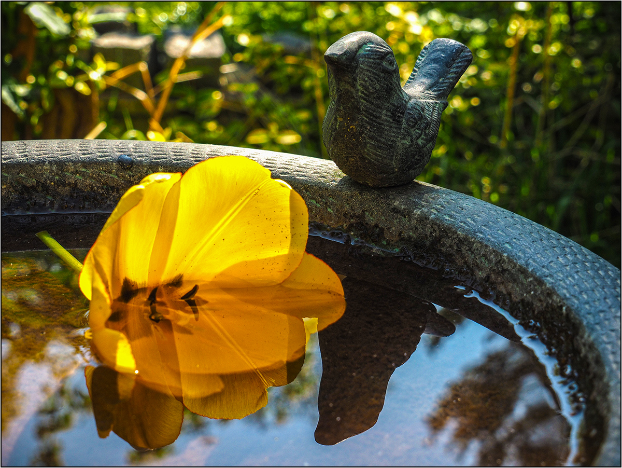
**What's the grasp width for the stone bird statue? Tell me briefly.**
Something like 7.4 cm.

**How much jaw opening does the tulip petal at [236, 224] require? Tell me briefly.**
5.0 cm, roughly.

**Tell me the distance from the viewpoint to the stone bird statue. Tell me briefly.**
Somewhere near 38.6 cm.

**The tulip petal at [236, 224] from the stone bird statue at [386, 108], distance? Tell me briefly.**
It comes to 9.9 cm.

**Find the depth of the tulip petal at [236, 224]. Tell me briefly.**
That's 33.3 cm.

